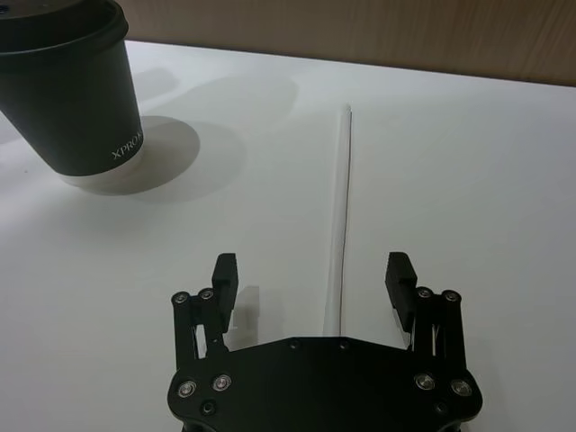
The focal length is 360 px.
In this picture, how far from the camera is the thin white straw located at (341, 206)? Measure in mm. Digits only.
232
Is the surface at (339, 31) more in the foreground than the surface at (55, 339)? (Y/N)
N.
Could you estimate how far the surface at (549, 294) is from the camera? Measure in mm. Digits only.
195
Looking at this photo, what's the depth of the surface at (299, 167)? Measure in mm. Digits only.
258
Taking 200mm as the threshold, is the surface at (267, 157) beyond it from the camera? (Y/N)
Y.
